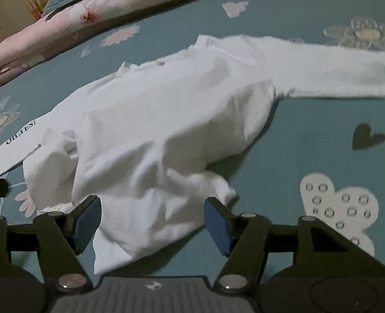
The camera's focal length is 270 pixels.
How far away does the surface at [115, 203] sit from the point where this was shot in meters? Round it. Digits only.
Answer:
0.23
From where this photo was taken, how far away is the surface at [192, 14] in meters? Round it. Digits only.
Answer:
0.69
If I'm looking through this camera, how far away is the surface at [310, 95] in meters? Round it. Digits only.
Answer:
0.31
